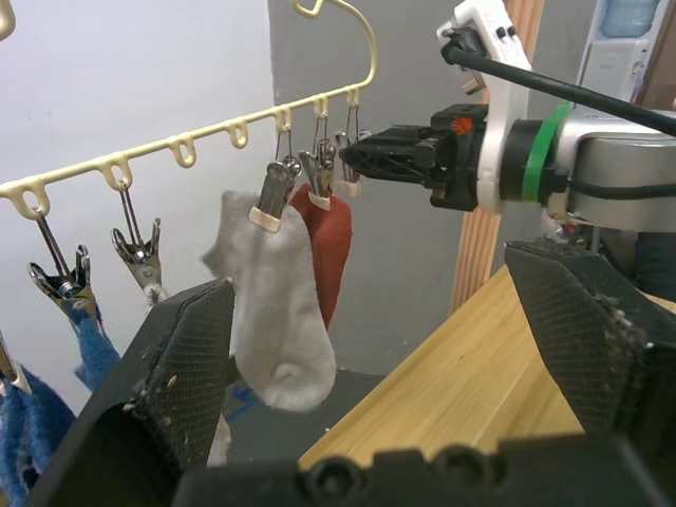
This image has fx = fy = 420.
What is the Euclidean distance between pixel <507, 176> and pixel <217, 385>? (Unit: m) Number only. 0.197
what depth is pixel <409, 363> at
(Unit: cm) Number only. 41.5
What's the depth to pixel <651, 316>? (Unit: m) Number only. 0.064
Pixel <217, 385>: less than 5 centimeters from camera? No.
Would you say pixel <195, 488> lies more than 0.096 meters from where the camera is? No.
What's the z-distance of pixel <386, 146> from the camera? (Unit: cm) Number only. 25.6
